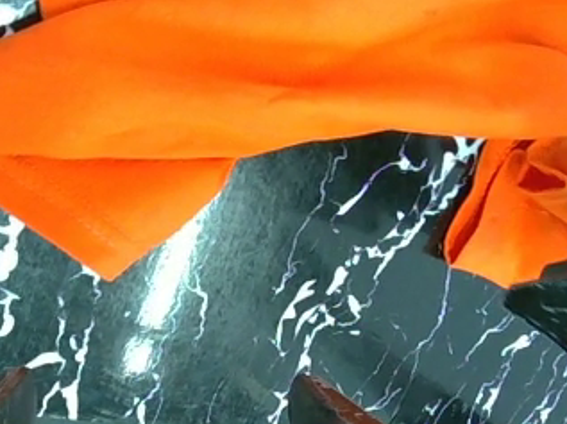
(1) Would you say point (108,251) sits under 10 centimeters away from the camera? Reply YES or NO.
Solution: NO
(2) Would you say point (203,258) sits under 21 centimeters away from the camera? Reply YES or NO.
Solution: NO
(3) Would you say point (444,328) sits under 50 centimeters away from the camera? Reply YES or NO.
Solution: YES
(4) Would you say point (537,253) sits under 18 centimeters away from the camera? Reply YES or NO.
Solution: NO
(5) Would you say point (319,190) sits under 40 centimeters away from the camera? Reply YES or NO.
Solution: YES
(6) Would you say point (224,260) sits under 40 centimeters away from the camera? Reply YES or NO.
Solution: YES
